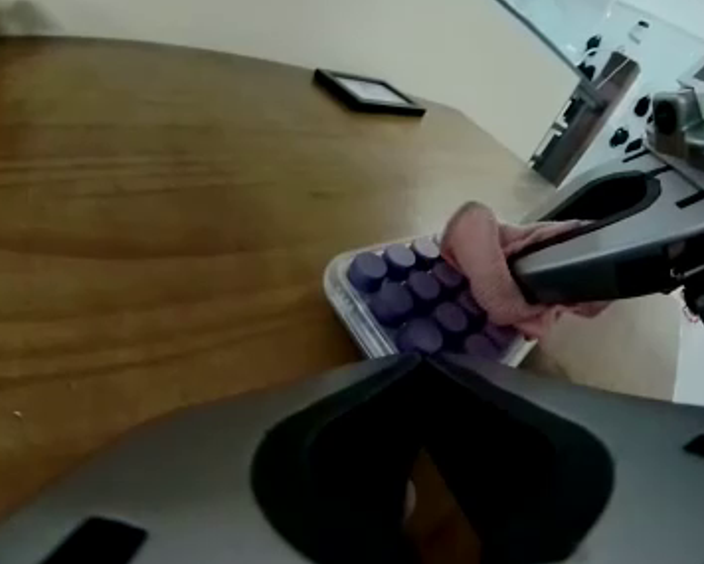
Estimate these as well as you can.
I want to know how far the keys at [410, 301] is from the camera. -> Roughly 5.4in from the viewpoint.
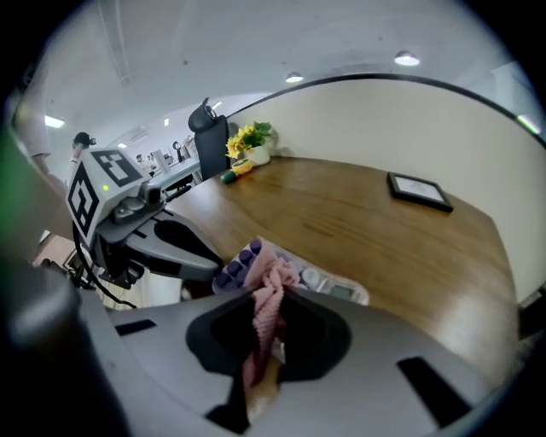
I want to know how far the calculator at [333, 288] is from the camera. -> Roughly 4.4in from the viewpoint.
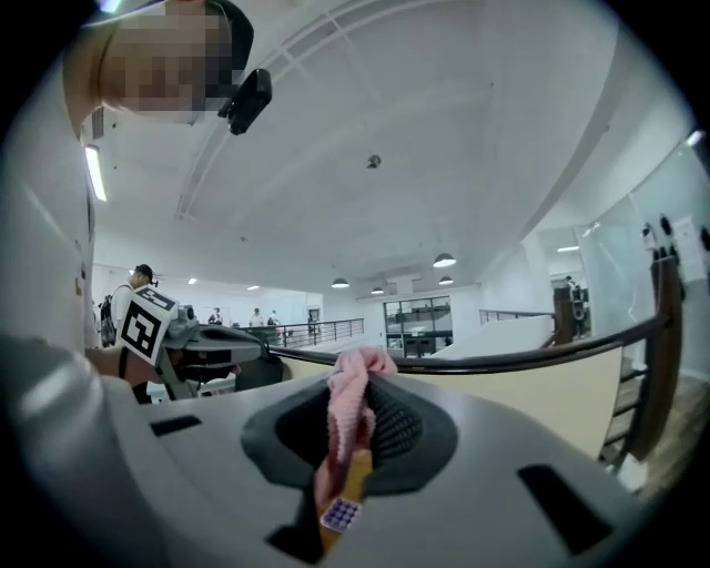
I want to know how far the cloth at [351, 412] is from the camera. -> Roughly 3.2in from the viewpoint.
